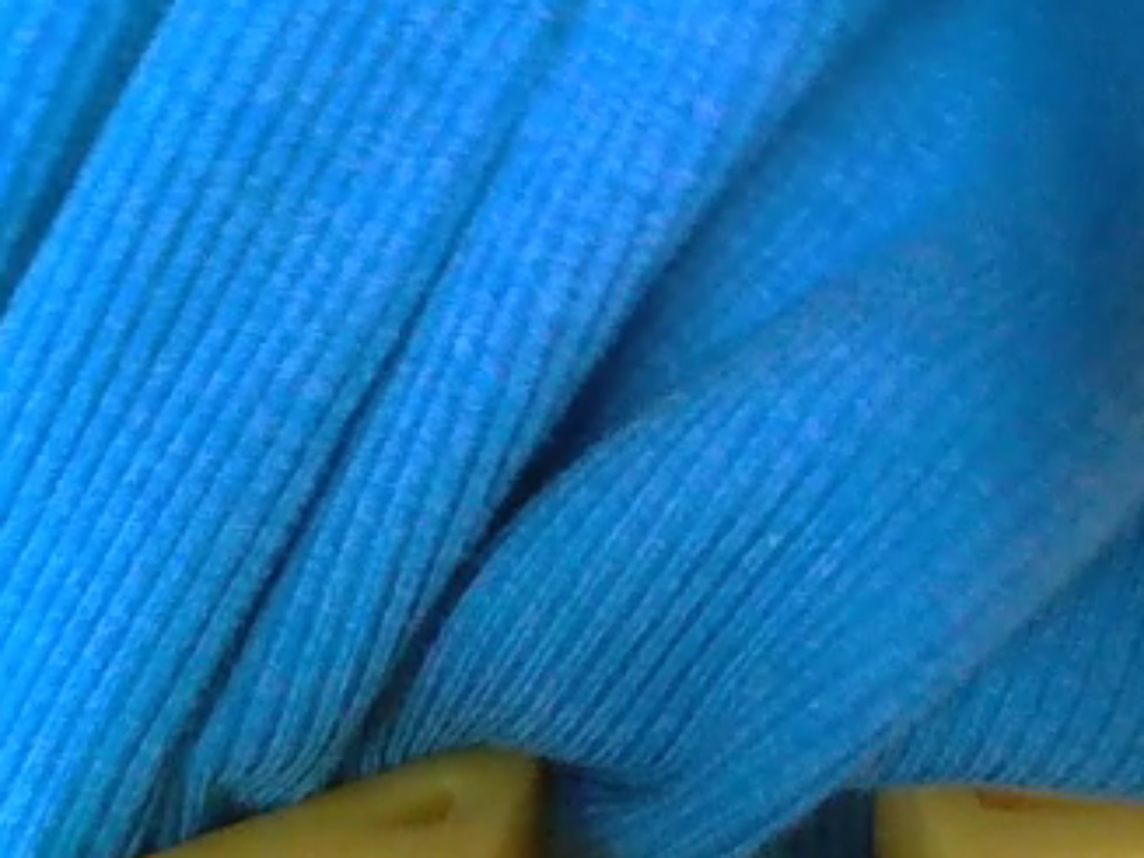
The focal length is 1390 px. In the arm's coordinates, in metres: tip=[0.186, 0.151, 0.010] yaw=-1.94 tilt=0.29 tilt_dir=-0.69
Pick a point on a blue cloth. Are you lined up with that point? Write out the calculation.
Blue cloth: pixel (666, 113)
Spot straight below the gripper: (708, 798)
Gap right in the image ≈ -0.003 m
Gap up in the image ≈ 0.046 m
Image right, in the arm's axes = (cos(yaw), sin(yaw)) = (cos(-1.94), sin(-1.94)) = (-0.361, -0.933)
Image up, in the arm's axes = (-sin(yaw), cos(yaw)) = (0.933, -0.361)
Move = gap right · image right + gap up · image up = -0.003 · (-0.361, -0.933) + 0.046 · (0.933, -0.361) = (0.044, -0.014) m
New position = tip + move = (0.186, 0.151) + (0.044, -0.014) = (0.230, 0.137) m
Length of the move = √(0.044² + (-0.014)²) = 0.046 m
Lined up (within 0.02 m)? 0.046 ≥ 0.02, so no
